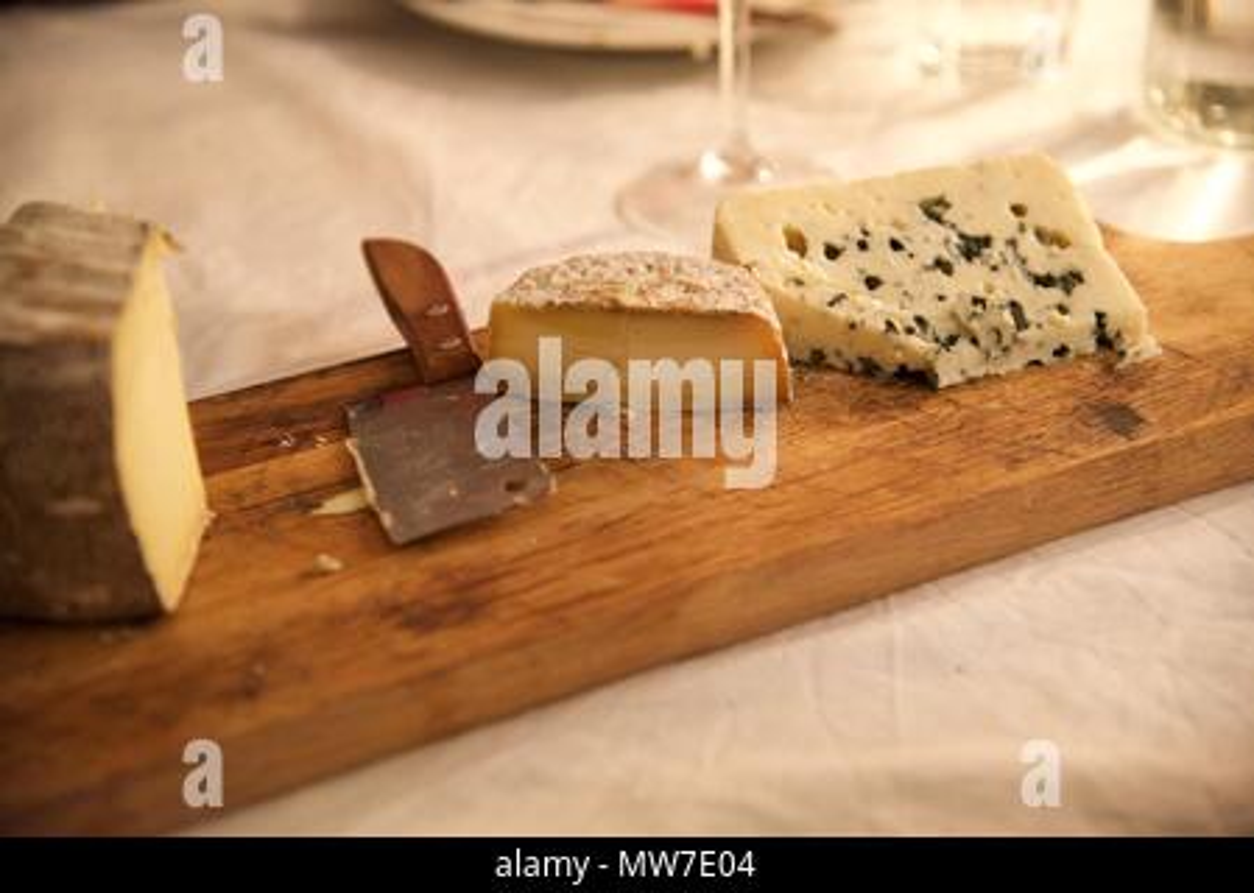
nearer of the surface at x=244, y=640 and the knife wooden handle at x=423, y=308 ... the surface at x=244, y=640
nearer of the cheese knife at x=431, y=414 and the surface at x=76, y=414 ... the surface at x=76, y=414
nearer of the surface at x=361, y=766 and the aged cheese wedge at x=934, y=269 ... the surface at x=361, y=766
Distance (the knife wooden handle at x=423, y=308, the aged cheese wedge at x=934, y=269) ... 165 millimetres
